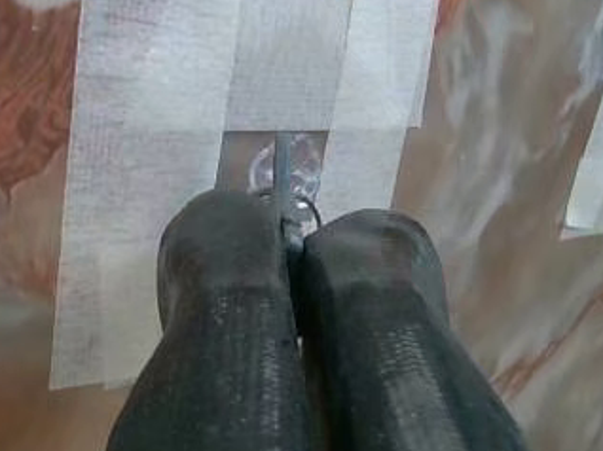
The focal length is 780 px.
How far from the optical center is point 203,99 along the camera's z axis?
145 mm

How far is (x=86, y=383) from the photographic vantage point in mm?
150

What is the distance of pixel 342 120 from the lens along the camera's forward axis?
178 mm

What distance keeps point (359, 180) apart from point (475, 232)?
0.071 metres

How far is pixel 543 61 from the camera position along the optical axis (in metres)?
0.243

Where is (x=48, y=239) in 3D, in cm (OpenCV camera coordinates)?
(-4.4, 0.2, 13.2)

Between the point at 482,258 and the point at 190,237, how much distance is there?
0.180 metres

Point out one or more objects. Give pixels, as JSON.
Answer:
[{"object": "key ring", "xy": [289, 209]}, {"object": "taped hook", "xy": [277, 160]}]

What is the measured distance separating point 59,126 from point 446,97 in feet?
0.377

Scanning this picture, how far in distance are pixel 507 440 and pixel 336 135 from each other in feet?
0.396

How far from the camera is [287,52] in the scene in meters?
0.156

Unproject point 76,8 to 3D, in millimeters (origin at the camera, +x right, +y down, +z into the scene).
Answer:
(-36, -35, 120)

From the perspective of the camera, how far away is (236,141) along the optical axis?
155 millimetres

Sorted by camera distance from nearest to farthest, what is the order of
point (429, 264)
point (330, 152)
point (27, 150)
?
point (429, 264), point (27, 150), point (330, 152)

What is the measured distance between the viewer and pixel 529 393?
340 millimetres

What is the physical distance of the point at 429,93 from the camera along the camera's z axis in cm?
20.1

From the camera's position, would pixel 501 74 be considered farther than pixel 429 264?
Yes

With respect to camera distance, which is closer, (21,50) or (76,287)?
(21,50)
